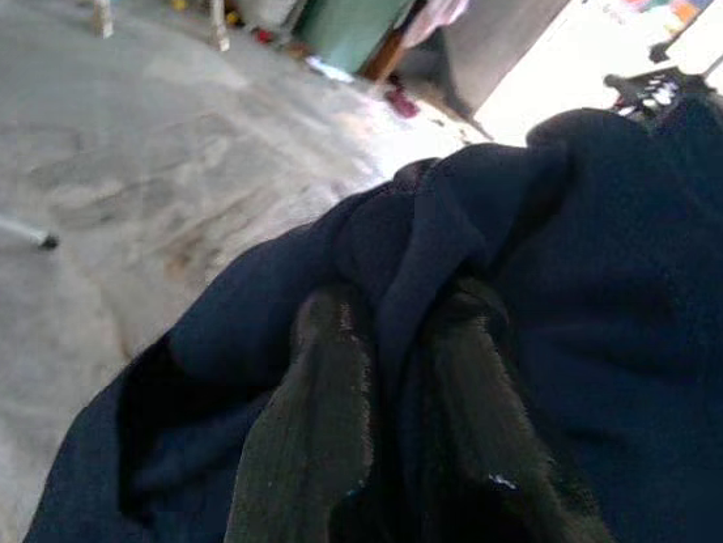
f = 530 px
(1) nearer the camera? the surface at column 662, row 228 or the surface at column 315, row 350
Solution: The surface at column 315, row 350 is closer to the camera.
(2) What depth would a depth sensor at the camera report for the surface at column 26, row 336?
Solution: 87.0 cm from the camera.
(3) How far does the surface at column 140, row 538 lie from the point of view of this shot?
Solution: Maybe 10.5 cm.
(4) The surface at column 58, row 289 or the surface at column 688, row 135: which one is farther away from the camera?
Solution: The more distant is the surface at column 58, row 289.
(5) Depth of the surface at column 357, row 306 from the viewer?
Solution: Roughly 7.9 cm from the viewpoint.
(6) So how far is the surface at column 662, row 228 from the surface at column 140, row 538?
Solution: ~11.3 cm
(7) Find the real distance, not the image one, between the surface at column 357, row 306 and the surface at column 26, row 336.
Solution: Looks like 97.2 cm.
